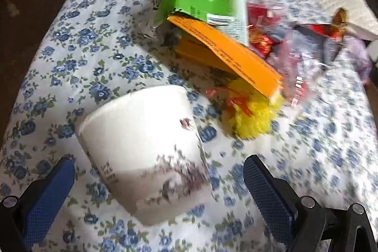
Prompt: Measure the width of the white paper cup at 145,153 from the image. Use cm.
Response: approx. 7.6cm

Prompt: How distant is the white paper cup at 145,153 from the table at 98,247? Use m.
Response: approx. 0.090m

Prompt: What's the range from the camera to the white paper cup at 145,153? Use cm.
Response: approx. 12.3cm

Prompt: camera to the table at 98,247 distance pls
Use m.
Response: approx. 0.125m

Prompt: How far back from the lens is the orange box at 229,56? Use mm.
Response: approx. 149mm

